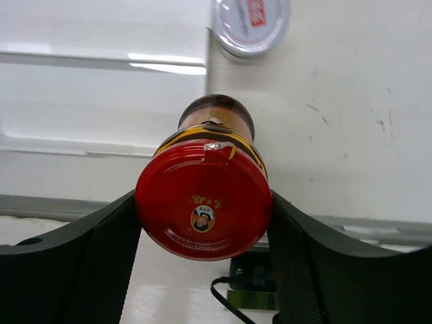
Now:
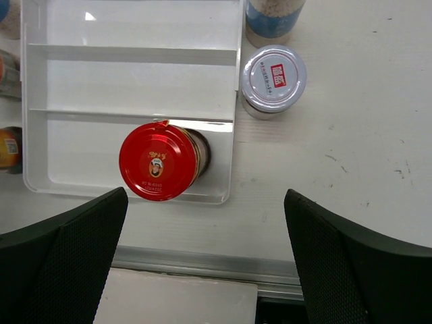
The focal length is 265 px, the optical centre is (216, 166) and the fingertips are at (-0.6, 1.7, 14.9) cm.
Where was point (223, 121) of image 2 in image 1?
[195, 65]
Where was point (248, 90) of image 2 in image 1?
[220, 30]
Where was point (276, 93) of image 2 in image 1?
[254, 34]
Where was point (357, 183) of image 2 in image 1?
[337, 135]
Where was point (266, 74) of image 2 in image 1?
[243, 10]
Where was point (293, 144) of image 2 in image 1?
[272, 93]
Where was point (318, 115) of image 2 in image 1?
[302, 59]
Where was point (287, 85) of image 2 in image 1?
[268, 24]
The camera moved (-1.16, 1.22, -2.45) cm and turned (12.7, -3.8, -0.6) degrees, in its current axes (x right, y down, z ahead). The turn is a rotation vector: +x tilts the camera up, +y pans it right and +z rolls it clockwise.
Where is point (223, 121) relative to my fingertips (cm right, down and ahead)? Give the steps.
Same point in image 1: (195, 65)
Lens distortion: small
Without the rotation = (195, 65) rotated by (-12.7, 3.8, 0.6) degrees = (214, 128)
Parallax in x = 214 - 223 = -9 px, too small to triangulate
Estimated depth: about 34.1 cm
Right of the camera = (x - centre x) * depth / focal length = (223 - 216) * 34.1 / 265 = 0.9 cm
Down from the camera = (y - centre y) * depth / focal length = (121 - 166) * 34.1 / 265 = -5.8 cm
From the fingertips = (right, down, depth) - fingertips = (0.9, -5.8, 34.1) - (-0.6, 1.7, 14.9) = (1.5, -7.5, 19.2) cm
If I closed now, would that point be between the fingertips? no
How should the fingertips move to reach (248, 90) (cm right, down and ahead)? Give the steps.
Same point in image 1: (220, 30)
Lens distortion: small
Without the rotation = (220, 30) rotated by (-12.7, 3.8, 0.6) degrees = (238, 97)
Parallax in x = 238 - 248 = -10 px
Pixels from centre = 238 - 216 = 22 px
Depth = (focal length * move right - pixels from centre * move ahead) / parallax = (265 * (-1.16) - 22 * (-2.45)) / (-10) = (-307.4 - (-53.9)) / (-10) = -253.5 / (-10) = 25.4 cm
Right of the camera = (x - centre x) * depth / focal length = (248 - 216) * 25.4 / 265 = 3.1 cm
Down from the camera = (y - centre y) * depth / focal length = (90 - 166) * 25.4 / 265 = -7.3 cm
From the fingertips = (right, down, depth) - fingertips = (3.1, -7.3, 25.4) - (-0.6, 1.7, 14.9) = (3.7, -9.0, 10.5) cm
If I closed now, would that point be between the fingertips? no
